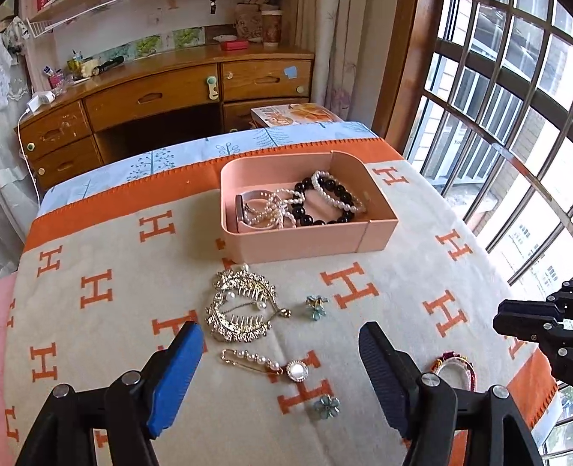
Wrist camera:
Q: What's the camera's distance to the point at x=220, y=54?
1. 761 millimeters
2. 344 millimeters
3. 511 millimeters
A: 1
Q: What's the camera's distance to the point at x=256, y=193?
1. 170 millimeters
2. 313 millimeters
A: 2
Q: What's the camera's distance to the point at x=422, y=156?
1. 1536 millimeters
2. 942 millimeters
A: 2
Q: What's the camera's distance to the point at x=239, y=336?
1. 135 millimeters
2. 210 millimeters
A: 2
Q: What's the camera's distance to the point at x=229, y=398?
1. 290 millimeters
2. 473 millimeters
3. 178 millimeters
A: 3
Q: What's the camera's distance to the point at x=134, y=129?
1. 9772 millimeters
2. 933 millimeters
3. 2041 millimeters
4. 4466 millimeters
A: 2
